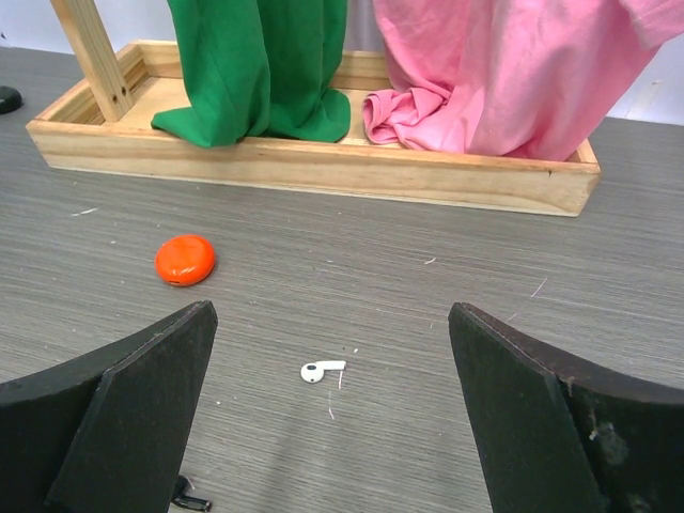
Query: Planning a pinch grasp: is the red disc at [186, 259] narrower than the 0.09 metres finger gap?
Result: Yes
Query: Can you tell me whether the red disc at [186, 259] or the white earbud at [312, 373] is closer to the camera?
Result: white earbud
